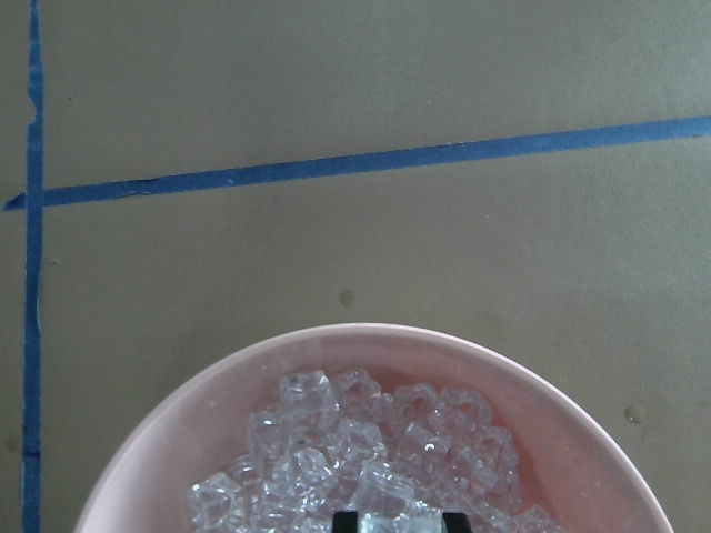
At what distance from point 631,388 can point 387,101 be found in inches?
7.72

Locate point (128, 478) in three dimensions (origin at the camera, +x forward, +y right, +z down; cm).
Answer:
(17.9, -8.0, 7.5)

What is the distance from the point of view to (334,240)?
277 mm

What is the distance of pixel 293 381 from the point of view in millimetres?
213

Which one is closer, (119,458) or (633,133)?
(119,458)

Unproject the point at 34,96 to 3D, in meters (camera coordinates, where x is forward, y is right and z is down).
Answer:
(0.302, -0.190, -0.100)

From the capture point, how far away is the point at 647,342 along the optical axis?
258mm

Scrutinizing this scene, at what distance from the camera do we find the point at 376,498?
0.689 ft

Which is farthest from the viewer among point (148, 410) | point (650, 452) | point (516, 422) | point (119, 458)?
point (148, 410)

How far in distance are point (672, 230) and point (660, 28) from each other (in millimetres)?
113

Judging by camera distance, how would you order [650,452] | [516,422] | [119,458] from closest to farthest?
[119,458], [516,422], [650,452]

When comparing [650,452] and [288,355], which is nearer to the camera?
[288,355]

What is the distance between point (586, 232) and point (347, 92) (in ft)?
0.49

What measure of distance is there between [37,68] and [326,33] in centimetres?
17.4

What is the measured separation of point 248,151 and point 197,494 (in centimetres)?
17.6

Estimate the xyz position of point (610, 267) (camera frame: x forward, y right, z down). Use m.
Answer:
(0.264, 0.130, 0.001)

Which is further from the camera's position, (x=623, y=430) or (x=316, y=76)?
(x=316, y=76)

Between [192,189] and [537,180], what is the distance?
0.19 m

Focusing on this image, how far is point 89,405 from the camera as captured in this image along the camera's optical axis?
275mm

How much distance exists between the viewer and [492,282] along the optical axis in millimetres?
268

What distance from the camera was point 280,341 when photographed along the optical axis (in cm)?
17.2

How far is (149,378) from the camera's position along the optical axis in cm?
27.4

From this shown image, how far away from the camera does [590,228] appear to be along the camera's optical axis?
0.878ft
